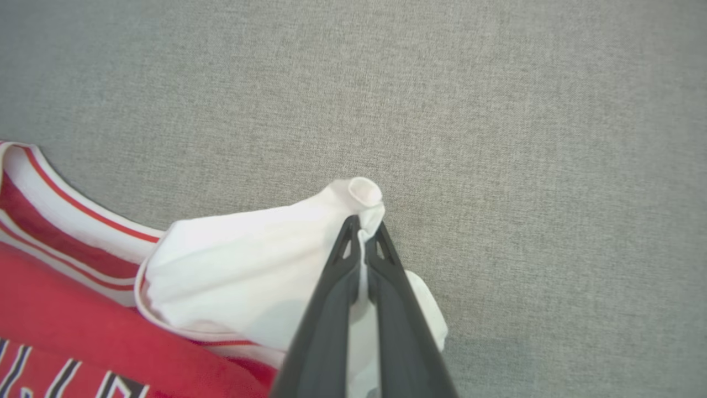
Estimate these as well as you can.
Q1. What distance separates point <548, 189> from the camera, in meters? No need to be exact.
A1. 0.15 meters

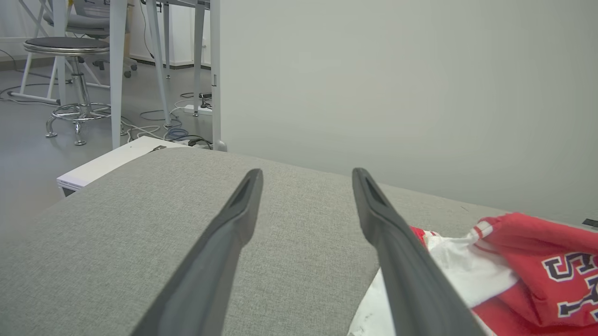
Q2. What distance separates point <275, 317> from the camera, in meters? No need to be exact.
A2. 0.20 meters

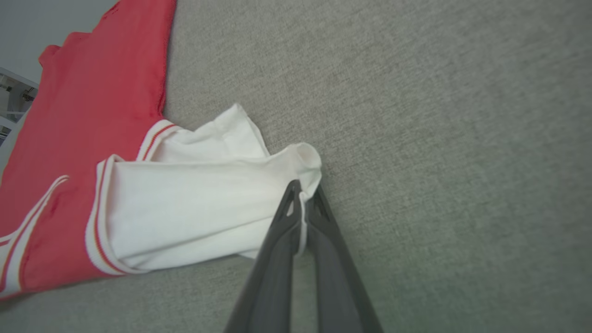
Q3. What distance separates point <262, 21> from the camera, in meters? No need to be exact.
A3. 0.14 meters

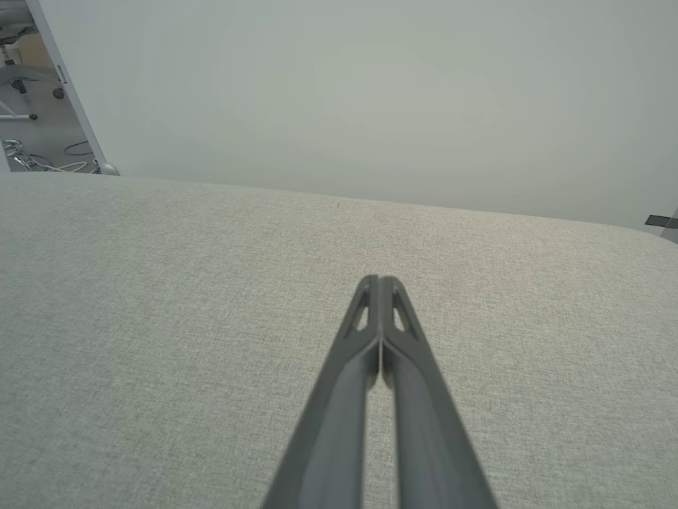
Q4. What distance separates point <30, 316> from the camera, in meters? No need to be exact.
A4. 0.29 meters

